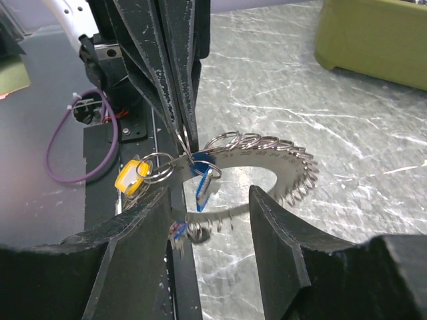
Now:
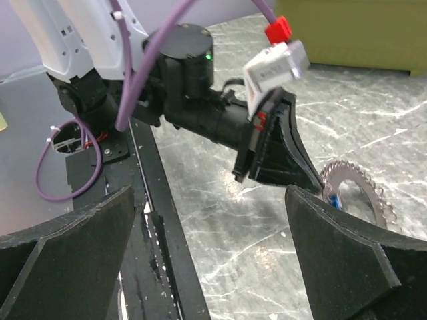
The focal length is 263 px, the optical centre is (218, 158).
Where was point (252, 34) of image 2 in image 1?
[293, 26]
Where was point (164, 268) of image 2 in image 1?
[165, 259]
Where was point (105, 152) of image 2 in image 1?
[123, 131]
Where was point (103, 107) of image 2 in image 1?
[128, 84]
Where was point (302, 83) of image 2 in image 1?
[336, 91]
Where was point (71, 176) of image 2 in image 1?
[87, 148]
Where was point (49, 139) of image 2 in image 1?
[70, 106]
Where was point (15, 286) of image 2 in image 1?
on the gripper
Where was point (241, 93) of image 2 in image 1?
[271, 90]
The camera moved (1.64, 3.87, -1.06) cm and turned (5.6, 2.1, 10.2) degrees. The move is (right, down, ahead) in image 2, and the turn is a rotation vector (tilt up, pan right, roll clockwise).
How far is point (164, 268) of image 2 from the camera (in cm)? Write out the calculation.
Same point in image 1: (165, 259)
Lens distortion: small
Without the rotation = (165, 259) rotated by (-5.6, -2.1, -10.2) degrees = (174, 300)
Disparity in y = 300 - 268 = 32 px
Pixels from centre = 300 - 158 = 142 px
Depth = (focal length · move down - pixels from centre · move ahead) / disparity = (263 · 3.87 - 142 · (-1.06)) / 32 = (1017.81 - (-150.52)) / 32 = 1168.33 / 32 = 36.5 cm
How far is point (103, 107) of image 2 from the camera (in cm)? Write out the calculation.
Same point in image 1: (128, 84)
Lens distortion: small
Without the rotation = (128, 84) rotated by (-5.6, -2.1, -10.2) degrees = (110, 128)
Disparity in y = 128 - 107 = 21 px
Pixels from centre = 128 - 158 = -30 px
Depth = (focal length · move down - pixels from centre · move ahead) / disparity = (263 · 3.87 - (-30) · (-1.06)) / 21 = (1017.81 - 31.8) / 21 = 986.01 / 21 = 47.0 cm
